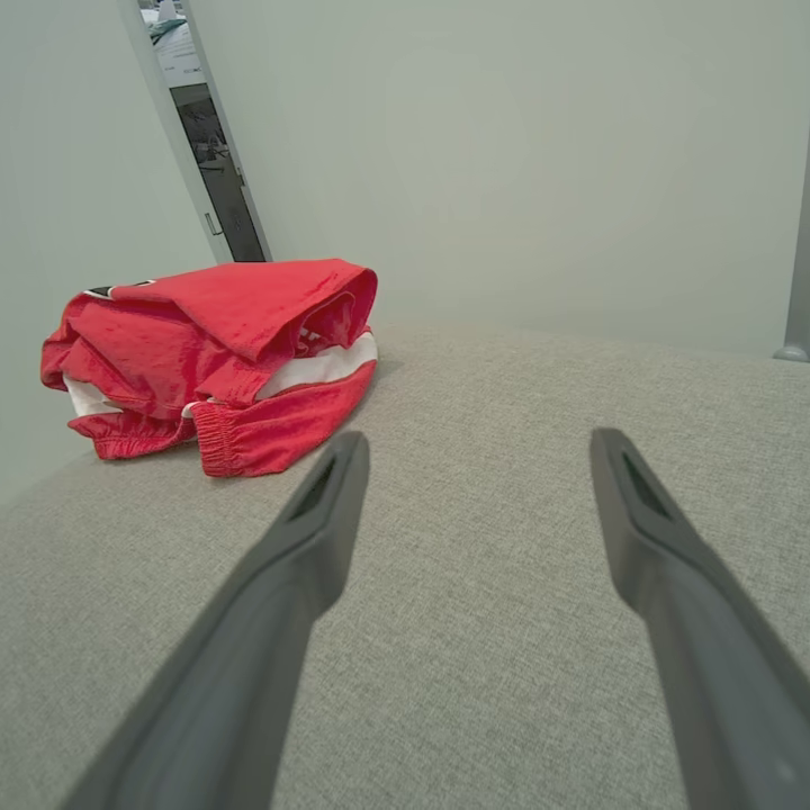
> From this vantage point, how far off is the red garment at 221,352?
15.1 in
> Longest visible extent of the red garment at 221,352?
10.4 in
